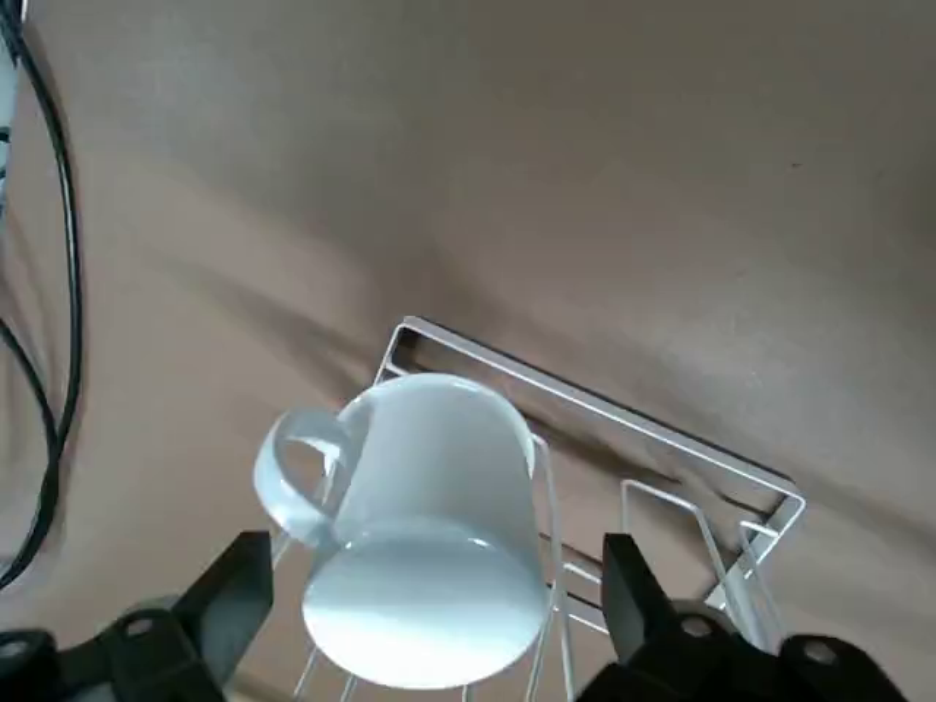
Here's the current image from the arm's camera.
### how far left or right do the fingers have to go to be in line with the white cup at pixel x=423, y=541
0.4 cm to the left, more or less.

### how far left or right do the fingers have to go to be in line with the cup rack at pixel x=677, y=438
11.5 cm to the right, more or less.

### How much further along its pointing direction must the tool tip go to reach the level of the cup rack at pixel x=677, y=438?
About 14.3 cm along the axis.

